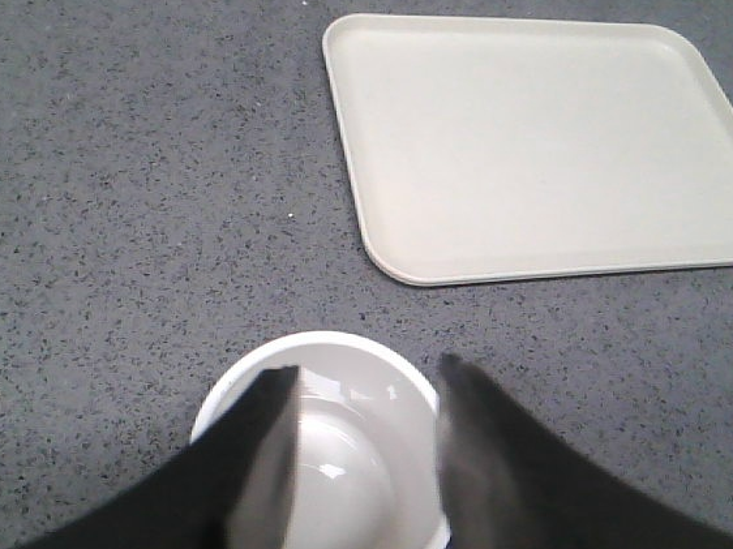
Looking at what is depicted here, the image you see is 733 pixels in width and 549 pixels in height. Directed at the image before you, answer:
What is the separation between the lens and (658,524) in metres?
0.069

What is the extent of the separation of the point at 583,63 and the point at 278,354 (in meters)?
0.359

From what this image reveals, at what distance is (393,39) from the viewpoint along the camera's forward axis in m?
0.455

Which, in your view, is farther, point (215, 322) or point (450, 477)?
point (215, 322)

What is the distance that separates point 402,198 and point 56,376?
8.22 inches

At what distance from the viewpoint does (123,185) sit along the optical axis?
14.05 inches

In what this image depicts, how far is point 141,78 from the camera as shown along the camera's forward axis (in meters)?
0.397

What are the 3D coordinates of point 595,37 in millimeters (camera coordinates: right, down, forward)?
(179, -186, 498)

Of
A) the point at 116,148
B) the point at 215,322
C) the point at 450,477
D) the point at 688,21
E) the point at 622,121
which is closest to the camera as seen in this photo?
the point at 450,477

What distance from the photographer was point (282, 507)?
0.325 feet

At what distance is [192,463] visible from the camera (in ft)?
0.273

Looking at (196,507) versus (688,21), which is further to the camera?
(688,21)

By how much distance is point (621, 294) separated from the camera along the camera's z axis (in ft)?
1.263

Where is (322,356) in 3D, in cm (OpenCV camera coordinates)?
(-1.8, 3.3, 26.1)

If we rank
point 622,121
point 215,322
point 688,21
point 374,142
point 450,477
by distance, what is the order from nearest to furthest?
point 450,477 → point 215,322 → point 374,142 → point 622,121 → point 688,21

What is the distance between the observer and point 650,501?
7.4 centimetres

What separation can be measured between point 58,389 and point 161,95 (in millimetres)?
189

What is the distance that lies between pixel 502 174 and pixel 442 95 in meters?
0.073

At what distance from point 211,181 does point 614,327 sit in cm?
24.8

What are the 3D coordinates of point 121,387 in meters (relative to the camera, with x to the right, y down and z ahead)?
(-0.114, 0.053, 0.303)

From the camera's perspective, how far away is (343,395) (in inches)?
11.33

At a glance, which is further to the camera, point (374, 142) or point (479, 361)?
point (374, 142)

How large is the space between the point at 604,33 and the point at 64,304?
432 millimetres
